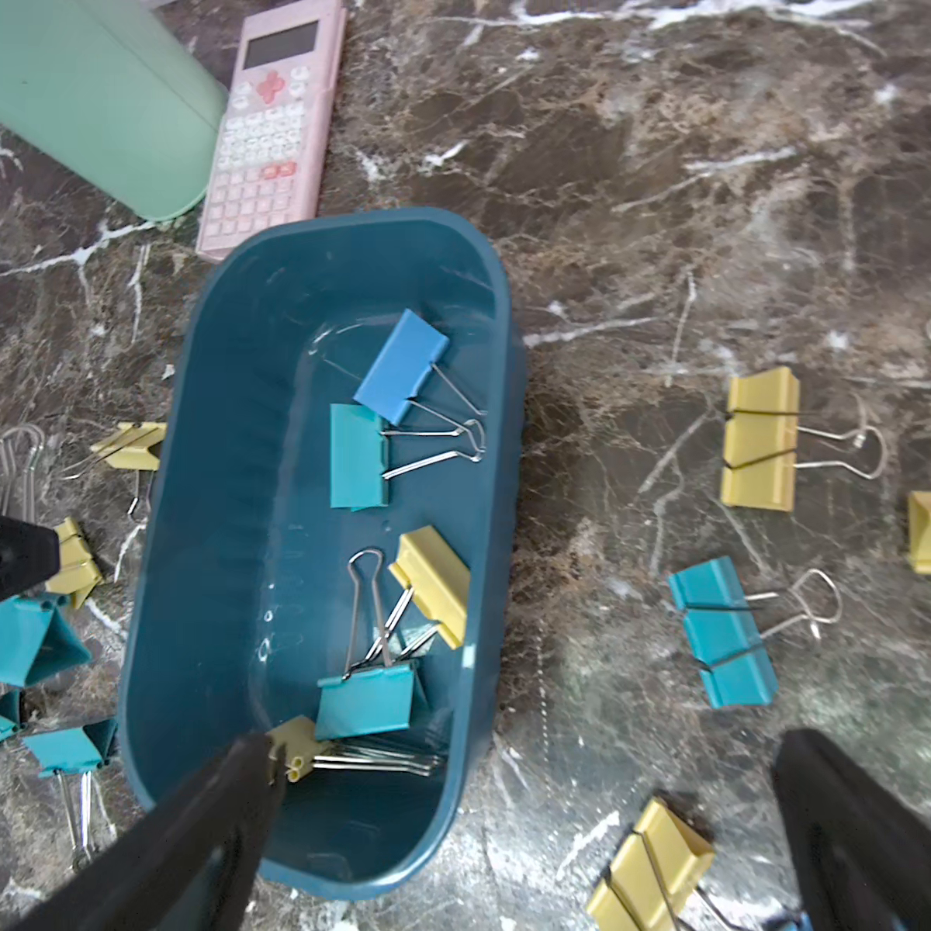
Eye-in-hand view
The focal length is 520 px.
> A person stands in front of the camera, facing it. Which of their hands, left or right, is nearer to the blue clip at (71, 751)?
right
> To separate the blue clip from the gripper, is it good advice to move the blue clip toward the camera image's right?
no
